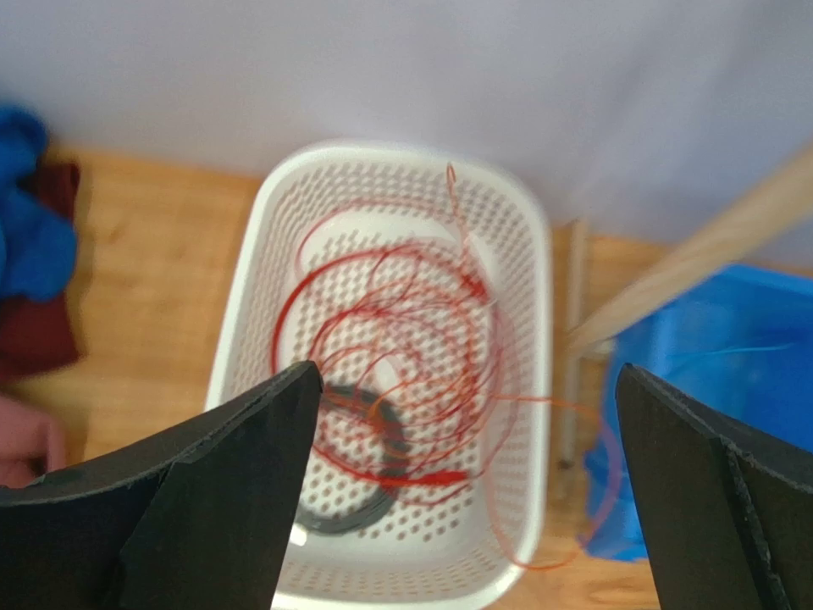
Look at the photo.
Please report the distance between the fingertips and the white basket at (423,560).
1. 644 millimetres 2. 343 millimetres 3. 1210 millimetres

2

